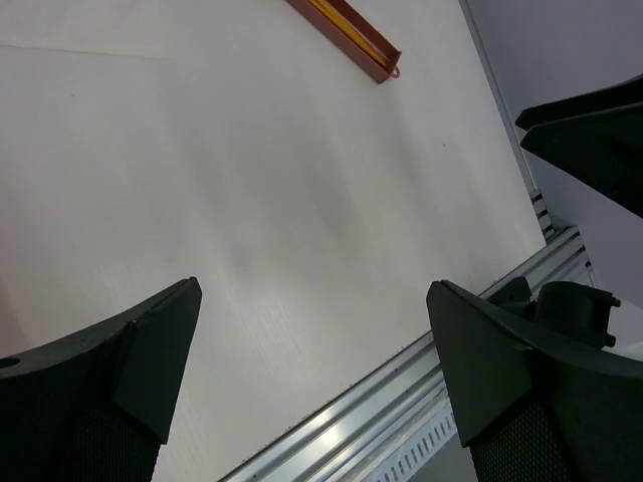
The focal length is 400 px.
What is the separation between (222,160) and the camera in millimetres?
393

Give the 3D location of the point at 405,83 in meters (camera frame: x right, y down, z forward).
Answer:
(0.115, -0.222, 0.547)

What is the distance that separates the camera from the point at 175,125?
37.4 centimetres

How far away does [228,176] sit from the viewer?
394mm

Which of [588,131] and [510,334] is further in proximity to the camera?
[588,131]

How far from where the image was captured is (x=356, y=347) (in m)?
0.44

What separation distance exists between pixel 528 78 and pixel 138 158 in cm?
67.1

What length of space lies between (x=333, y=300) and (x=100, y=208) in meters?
0.24

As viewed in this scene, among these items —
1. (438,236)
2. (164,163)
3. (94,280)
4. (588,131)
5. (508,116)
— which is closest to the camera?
(588,131)

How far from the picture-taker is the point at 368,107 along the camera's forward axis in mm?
504

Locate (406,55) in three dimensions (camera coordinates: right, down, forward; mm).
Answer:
(119, -267, 557)

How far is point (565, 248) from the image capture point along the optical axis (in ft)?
2.29

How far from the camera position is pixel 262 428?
0.38 metres

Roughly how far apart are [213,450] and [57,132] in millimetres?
304

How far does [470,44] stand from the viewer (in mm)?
642

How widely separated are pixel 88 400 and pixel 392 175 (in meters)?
0.47

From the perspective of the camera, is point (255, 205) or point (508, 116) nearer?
point (255, 205)
